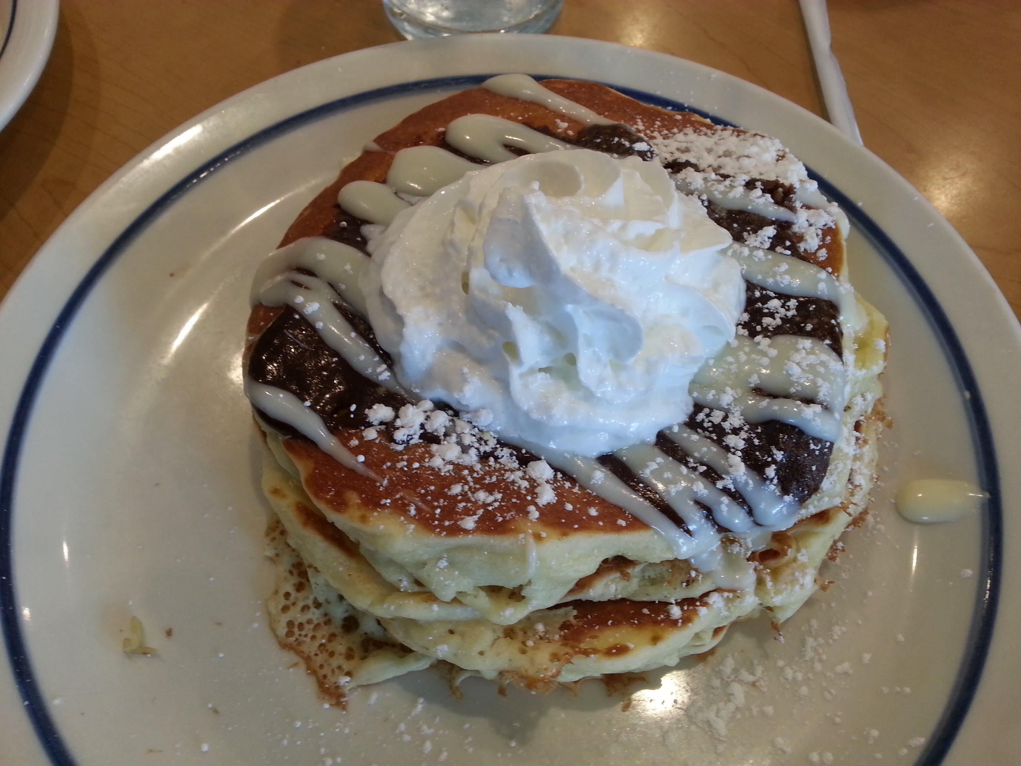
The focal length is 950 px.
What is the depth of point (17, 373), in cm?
21.8
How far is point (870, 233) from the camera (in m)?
0.245
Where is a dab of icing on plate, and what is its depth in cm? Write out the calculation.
Position in the image: (937, 499)
Edges: (895, 503), (988, 495)
Span in the image = sqrt((988 - 895)^2 + (503 - 495)^2) = 93 px
Actual span: about 2.1 cm
Distance from the camera = focal length * actual span / span in the image = 950 * 2.1 / 93 = 21.5 cm
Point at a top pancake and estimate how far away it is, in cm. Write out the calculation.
Position in the image: (498, 488)
Edges: (289, 468), (881, 330)
Span in the image = sqrt((881 - 289)^2 + (468 - 330)^2) = 608 px
Actual span: about 11.8 cm
Distance from the camera = focal length * actual span / span in the image = 950 * 11.8 / 608 = 18.4 cm
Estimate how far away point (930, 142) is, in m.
0.293
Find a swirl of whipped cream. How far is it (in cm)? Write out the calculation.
Position in the image: (554, 299)
Edges: (365, 290), (741, 305)
Span in the image = sqrt((741 - 365)^2 + (305 - 290)^2) = 376 px
Actual span: about 7.3 cm
Distance from the camera = focal length * actual span / span in the image = 950 * 7.3 / 376 = 18.4 cm
